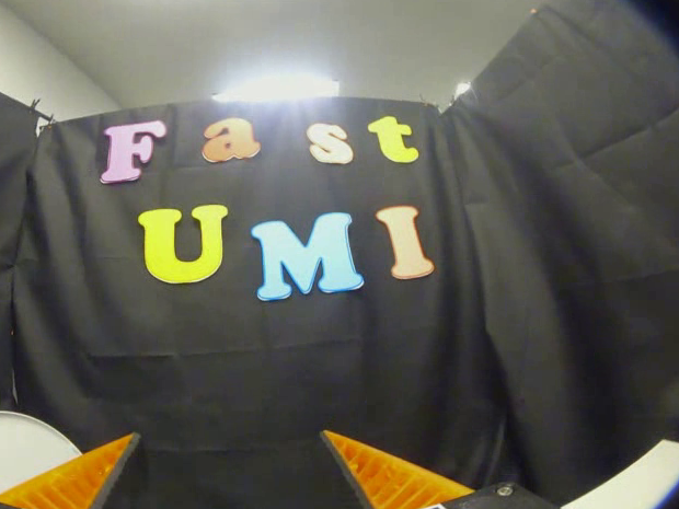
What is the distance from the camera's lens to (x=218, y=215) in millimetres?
1239

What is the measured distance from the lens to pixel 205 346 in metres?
1.048

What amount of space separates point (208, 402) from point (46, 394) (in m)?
0.579

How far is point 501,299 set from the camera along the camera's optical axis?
109.4 cm

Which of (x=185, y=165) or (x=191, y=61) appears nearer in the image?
(x=185, y=165)

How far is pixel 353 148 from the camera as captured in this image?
1447 mm

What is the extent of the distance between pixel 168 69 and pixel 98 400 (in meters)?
3.036

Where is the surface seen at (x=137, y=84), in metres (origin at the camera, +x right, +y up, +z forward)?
(-1.698, 1.890, 2.603)

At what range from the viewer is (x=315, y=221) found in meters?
1.280

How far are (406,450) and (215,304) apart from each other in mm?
876

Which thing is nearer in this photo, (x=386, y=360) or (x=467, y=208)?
(x=386, y=360)

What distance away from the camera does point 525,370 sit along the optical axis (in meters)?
0.940

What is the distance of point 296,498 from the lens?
933mm

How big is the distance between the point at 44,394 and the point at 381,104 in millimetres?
1969

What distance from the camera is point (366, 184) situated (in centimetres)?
137.5

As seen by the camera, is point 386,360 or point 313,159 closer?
point 386,360

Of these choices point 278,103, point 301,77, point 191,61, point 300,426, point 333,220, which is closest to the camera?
point 300,426

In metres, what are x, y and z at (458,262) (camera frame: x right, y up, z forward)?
(0.433, -0.022, 1.252)

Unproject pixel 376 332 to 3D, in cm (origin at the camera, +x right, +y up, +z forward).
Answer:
(12.9, -28.7, 116.2)

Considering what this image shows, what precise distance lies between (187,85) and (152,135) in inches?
79.00

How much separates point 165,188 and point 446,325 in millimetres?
1174

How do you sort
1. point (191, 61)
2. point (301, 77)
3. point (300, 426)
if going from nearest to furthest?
point (300, 426)
point (191, 61)
point (301, 77)

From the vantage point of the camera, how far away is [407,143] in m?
1.502
